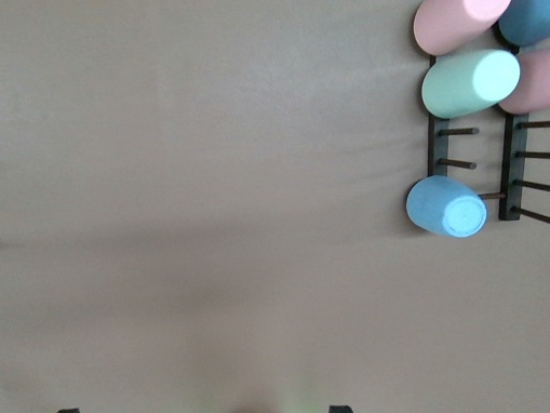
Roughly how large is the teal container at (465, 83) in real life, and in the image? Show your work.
Real size ≈ 12.2 cm
Opposite edges: (421, 93), (518, 73)
Size in the image = √((518 - 421)² + (93 - 73)²) = 99 px
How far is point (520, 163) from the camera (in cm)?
57.7
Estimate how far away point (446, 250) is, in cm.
63.6
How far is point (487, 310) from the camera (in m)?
0.659
